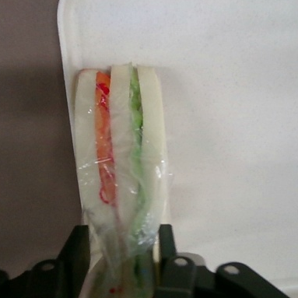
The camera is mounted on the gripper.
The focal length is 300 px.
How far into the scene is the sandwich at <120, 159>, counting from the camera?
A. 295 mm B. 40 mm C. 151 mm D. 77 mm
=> C. 151 mm
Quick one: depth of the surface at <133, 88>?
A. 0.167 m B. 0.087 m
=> A. 0.167 m
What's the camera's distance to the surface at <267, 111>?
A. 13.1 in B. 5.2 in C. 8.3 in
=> C. 8.3 in
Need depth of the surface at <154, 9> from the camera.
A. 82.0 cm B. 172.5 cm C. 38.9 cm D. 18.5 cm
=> D. 18.5 cm
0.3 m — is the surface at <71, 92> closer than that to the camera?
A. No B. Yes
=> B. Yes
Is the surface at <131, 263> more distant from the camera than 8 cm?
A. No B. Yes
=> B. Yes
